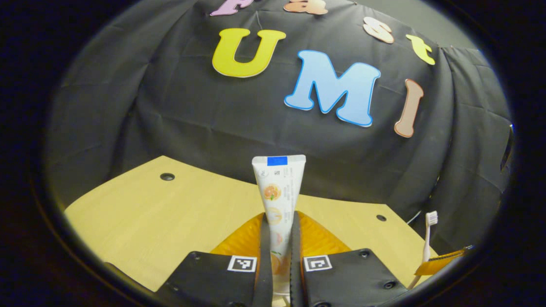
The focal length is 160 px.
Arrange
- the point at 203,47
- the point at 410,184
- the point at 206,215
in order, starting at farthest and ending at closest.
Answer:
the point at 410,184, the point at 203,47, the point at 206,215

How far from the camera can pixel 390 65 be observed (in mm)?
495

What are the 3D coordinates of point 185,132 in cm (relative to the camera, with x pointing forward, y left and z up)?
(65.5, 41.8, 11.1)

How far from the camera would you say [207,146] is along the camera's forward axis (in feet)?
2.206

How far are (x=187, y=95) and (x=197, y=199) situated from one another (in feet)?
1.703

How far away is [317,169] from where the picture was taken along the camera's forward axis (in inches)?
26.13

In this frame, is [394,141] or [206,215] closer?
[206,215]

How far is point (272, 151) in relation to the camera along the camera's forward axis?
2.148ft

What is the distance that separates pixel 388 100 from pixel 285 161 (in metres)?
0.766

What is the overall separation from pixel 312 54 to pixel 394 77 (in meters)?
0.446

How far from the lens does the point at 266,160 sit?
104mm

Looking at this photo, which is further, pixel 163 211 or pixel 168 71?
pixel 168 71

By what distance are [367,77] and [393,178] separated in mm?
601

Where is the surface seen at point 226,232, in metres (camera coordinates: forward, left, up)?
(0.347, 0.122, -0.233)

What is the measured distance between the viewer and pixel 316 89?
0.568 metres

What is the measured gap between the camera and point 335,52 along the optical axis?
20.19 inches

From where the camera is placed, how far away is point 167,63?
0.534 metres
